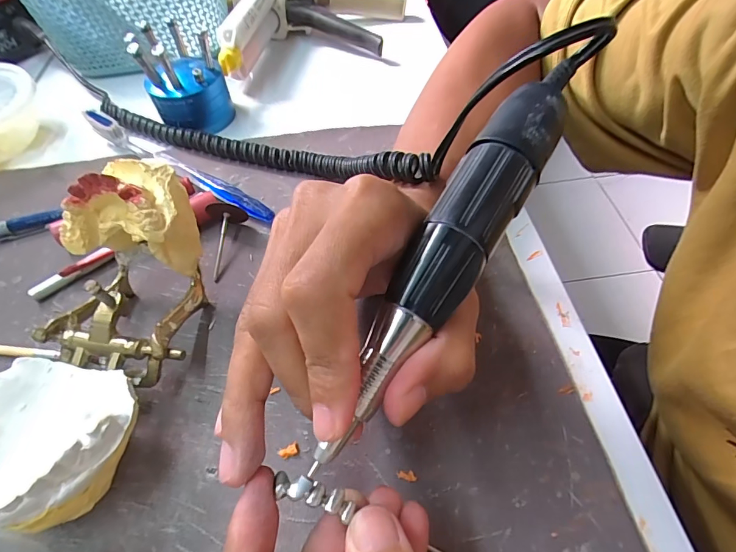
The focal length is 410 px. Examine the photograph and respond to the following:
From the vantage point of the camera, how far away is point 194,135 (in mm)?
310

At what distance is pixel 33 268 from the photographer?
256mm

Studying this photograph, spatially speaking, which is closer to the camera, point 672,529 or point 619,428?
point 672,529

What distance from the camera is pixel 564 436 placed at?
18.4cm

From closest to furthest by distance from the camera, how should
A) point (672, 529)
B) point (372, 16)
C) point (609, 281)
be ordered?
point (672, 529), point (372, 16), point (609, 281)

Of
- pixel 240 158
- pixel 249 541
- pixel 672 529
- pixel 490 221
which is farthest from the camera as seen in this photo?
pixel 240 158

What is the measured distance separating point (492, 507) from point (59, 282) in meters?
0.262

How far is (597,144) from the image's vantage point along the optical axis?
32.2cm

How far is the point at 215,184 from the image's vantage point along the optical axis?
28.2cm

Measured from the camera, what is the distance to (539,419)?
189 millimetres

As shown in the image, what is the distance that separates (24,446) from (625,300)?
4.333 feet

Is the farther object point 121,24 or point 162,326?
point 121,24

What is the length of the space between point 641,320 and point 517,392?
3.958 feet

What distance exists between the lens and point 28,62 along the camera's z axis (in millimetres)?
423

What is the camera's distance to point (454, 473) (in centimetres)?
17.7

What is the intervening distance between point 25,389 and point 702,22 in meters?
0.370

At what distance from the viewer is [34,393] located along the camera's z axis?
0.176 metres

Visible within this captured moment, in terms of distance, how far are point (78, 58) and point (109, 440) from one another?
37.7cm

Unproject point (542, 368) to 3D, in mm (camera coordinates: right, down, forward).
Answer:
(86, 46, 203)

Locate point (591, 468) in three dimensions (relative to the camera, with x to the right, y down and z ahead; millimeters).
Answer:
(96, 82, 176)

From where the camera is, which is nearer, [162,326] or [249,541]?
[249,541]

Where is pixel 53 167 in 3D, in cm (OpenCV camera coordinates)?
(-24.1, -8.4, 31.7)
